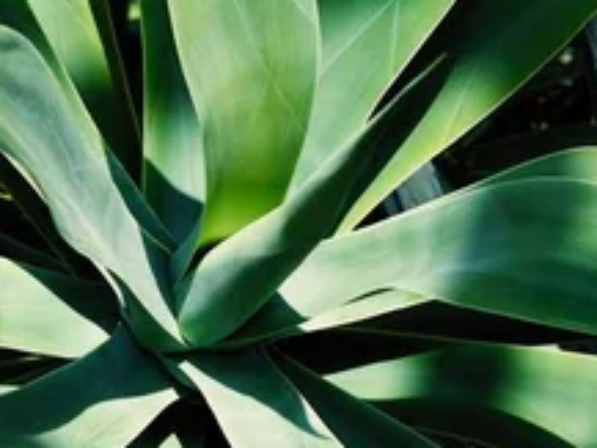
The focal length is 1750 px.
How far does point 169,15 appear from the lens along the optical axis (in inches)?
44.8

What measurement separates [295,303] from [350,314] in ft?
0.12

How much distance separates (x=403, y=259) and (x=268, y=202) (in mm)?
95

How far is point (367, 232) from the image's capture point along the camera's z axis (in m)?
1.10

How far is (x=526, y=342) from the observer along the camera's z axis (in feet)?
3.92

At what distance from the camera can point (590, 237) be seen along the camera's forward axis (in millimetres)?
999

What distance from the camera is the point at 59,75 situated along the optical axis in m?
1.16

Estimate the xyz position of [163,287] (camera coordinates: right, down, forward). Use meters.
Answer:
(-0.09, 0.04, 1.12)

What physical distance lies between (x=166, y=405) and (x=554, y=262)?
10.4 inches

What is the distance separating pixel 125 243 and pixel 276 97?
13cm

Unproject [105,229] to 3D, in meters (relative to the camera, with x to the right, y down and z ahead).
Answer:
(-0.12, 0.00, 1.06)

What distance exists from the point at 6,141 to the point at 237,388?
0.21 metres

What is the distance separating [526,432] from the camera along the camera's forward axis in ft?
3.50

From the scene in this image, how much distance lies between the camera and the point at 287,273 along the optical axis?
1038 millimetres

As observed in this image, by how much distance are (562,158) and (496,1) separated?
0.43 feet

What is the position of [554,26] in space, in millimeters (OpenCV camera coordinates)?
(168, -130, 1138)

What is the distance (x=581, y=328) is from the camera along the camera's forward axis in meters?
0.98

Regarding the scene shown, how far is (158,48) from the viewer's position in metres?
1.14
